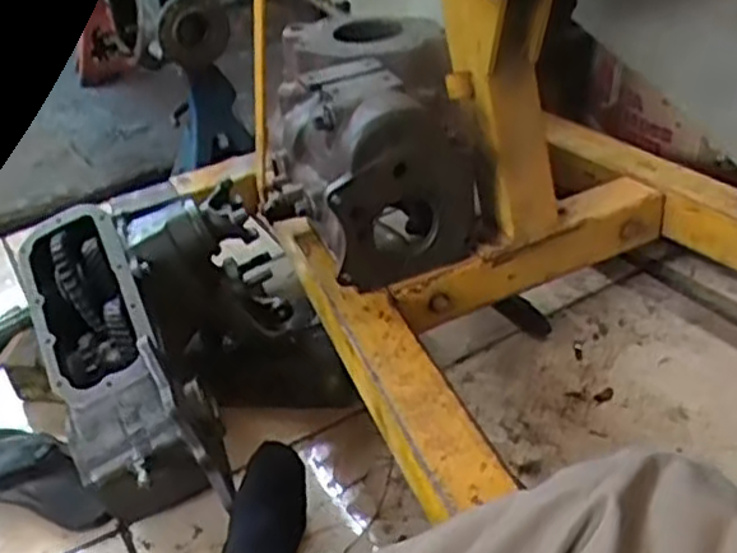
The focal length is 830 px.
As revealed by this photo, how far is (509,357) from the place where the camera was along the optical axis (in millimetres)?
1087

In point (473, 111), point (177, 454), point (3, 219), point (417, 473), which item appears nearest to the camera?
point (417, 473)

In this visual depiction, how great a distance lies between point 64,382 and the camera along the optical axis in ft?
2.892

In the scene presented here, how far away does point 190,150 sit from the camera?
4.559ft

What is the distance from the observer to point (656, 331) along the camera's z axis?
42.09 inches

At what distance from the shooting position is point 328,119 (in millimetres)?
873

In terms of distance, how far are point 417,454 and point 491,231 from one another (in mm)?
337

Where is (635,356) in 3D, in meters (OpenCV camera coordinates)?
(0.338, 0.101, 1.048)

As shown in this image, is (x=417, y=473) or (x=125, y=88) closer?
(x=417, y=473)

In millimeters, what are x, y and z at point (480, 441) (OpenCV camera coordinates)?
(103, 152, 765)

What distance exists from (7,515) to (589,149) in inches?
34.61

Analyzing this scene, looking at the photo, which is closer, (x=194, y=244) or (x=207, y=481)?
(x=207, y=481)

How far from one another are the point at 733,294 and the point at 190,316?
69.5cm

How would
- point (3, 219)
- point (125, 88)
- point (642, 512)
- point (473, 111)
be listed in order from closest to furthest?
point (642, 512) < point (473, 111) < point (3, 219) < point (125, 88)

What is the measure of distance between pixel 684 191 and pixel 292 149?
1.597ft

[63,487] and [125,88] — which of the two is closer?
[63,487]

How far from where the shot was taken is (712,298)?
1089mm

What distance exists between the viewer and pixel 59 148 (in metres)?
1.576

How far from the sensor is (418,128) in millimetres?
864

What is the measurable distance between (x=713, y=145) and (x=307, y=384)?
592 millimetres

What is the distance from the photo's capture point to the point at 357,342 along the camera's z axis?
0.892 metres

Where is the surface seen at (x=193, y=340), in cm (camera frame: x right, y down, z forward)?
(-22.1, 8.1, 104.8)

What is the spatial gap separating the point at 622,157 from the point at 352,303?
43.4 cm
